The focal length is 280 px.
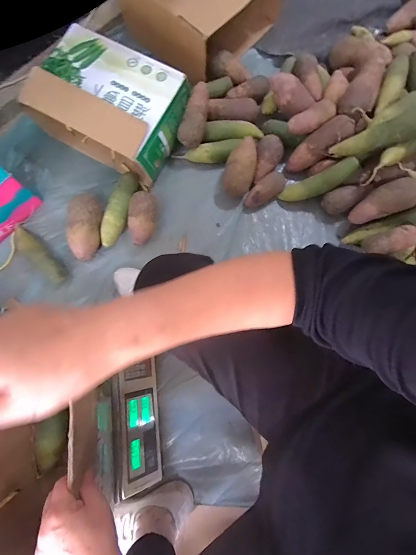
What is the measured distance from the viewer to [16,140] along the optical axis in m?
0.852

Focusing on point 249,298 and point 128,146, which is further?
point 128,146

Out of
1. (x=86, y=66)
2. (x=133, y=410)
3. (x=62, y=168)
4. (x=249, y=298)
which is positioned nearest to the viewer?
(x=249, y=298)

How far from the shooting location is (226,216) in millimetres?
801

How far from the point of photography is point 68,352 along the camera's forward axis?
180 mm

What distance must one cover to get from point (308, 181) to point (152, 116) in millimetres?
440

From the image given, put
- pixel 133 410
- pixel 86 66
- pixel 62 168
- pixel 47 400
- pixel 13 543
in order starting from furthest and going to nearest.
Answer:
pixel 62 168
pixel 86 66
pixel 133 410
pixel 13 543
pixel 47 400

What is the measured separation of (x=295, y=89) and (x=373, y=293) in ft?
2.601

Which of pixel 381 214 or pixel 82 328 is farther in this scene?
pixel 381 214

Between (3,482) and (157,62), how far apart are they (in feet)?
3.119

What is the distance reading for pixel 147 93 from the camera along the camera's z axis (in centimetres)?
70.9

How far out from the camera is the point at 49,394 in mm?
182

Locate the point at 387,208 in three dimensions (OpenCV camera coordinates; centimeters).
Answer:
(45.5, -17.6, 71.2)

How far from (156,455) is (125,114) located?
32.52 inches

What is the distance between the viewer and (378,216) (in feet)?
2.415

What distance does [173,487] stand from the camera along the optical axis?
2.155 ft

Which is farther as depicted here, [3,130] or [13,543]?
[3,130]

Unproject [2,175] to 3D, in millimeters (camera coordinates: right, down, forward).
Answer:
(-486, -241, 664)

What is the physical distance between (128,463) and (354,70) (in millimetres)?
1174

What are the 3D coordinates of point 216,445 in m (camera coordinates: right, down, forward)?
(0.022, 0.405, 0.681)

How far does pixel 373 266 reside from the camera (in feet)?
0.712

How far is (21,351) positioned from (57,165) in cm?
83.2

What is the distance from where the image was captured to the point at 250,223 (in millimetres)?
799
